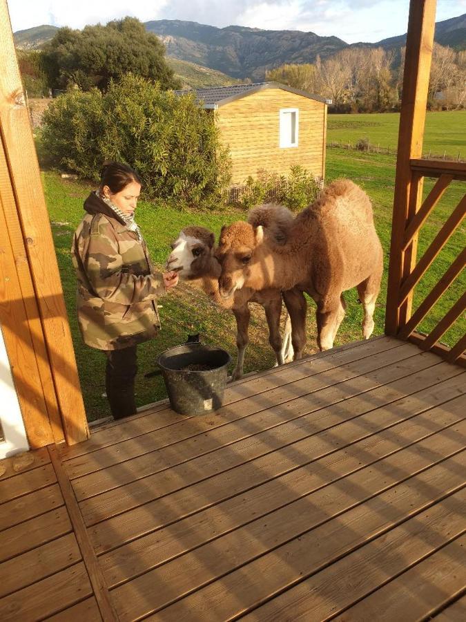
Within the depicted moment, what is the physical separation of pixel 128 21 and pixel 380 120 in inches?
1047

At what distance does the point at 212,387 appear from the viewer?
3.20 m

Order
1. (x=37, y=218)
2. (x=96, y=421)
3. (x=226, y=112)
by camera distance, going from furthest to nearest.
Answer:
(x=226, y=112) > (x=96, y=421) > (x=37, y=218)

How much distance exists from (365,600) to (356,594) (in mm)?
41

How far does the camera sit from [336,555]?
212 cm

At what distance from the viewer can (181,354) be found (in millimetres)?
3500

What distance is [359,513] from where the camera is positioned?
7.73 ft

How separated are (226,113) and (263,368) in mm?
12830

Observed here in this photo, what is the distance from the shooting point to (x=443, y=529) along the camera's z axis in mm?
2256

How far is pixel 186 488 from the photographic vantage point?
2.57 meters

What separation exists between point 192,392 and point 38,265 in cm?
133

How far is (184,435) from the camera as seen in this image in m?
3.04

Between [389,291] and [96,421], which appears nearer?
[96,421]

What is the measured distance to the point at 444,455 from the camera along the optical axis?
2.78m

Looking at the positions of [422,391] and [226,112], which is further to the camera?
[226,112]

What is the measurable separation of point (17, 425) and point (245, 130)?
1574 cm

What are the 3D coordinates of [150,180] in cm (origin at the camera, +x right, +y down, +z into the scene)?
(-277, -438, 1502)

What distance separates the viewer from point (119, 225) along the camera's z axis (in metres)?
2.80

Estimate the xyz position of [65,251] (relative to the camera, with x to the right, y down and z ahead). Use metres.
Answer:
(-3.59, -1.26, 9.59)

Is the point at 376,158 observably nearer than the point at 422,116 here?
No

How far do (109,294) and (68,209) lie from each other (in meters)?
11.8

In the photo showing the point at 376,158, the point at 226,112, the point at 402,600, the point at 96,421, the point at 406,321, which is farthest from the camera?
the point at 376,158

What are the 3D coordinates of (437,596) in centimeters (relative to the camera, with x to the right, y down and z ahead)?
(88, 122, 193)
